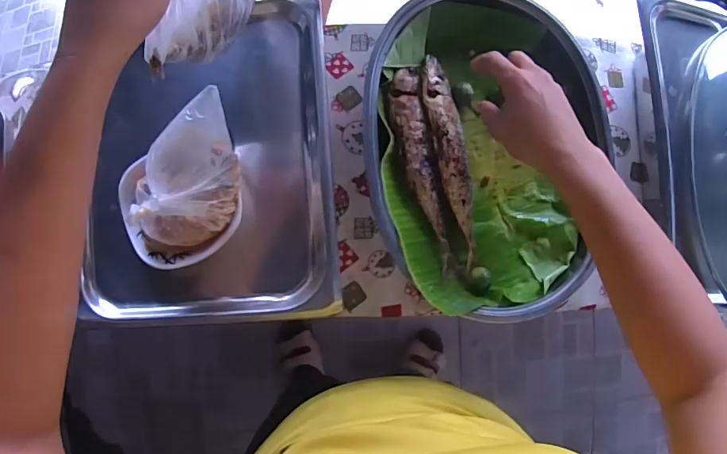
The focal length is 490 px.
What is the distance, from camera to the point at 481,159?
1.636 feet

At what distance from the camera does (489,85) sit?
0.434m

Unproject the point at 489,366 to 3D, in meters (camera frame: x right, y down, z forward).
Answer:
(0.358, 0.390, 1.306)

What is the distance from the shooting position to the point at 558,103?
36.7 centimetres

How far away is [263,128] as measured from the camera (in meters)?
0.578

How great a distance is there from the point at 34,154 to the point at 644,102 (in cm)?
58.5

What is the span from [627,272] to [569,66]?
0.908ft

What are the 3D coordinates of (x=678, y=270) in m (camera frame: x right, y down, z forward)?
(0.221, 0.028, 0.290)

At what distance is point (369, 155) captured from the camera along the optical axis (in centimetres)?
44.9

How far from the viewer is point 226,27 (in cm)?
32.0

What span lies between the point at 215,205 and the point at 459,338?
1055mm

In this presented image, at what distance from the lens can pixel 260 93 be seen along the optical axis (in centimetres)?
56.8

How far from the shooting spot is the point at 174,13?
257 mm

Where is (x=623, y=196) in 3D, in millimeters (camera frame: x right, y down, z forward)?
(195, -25, 330)

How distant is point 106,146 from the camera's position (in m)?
0.443
